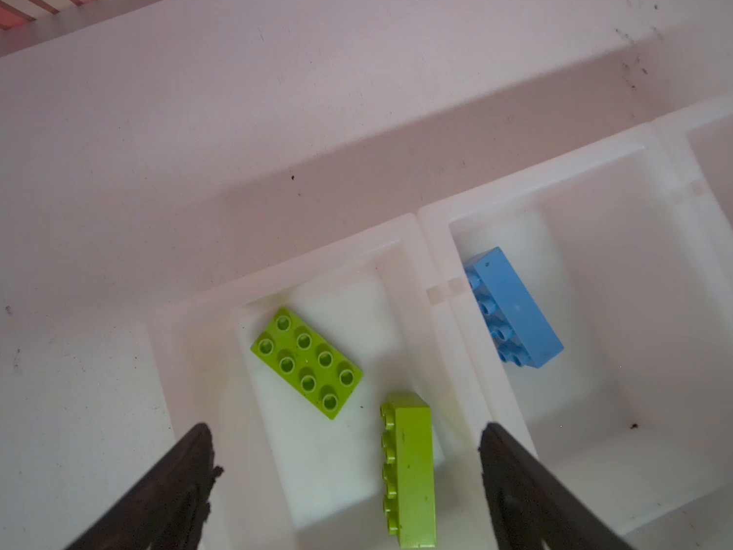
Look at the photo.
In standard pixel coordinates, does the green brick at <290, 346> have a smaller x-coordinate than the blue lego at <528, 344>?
yes
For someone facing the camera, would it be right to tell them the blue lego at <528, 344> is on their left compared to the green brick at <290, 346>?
yes
